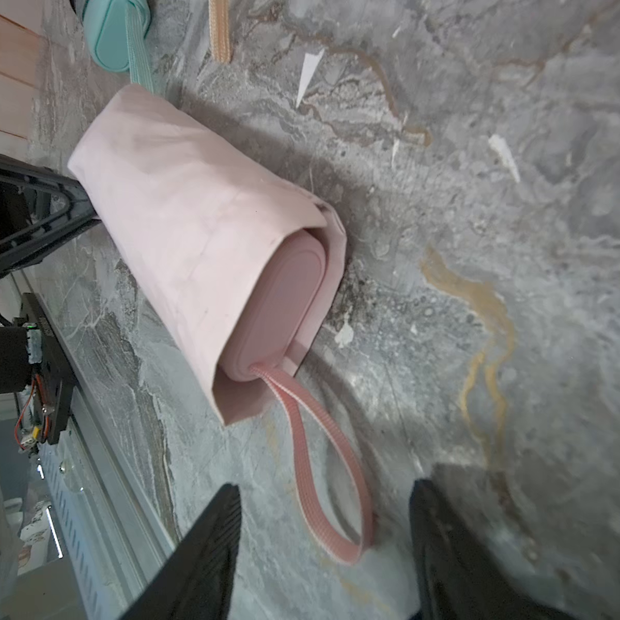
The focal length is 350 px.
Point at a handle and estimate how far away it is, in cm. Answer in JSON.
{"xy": [343, 549], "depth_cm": 11.1}
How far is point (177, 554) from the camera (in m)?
0.069
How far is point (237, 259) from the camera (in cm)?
9.6
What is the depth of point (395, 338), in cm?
10.7
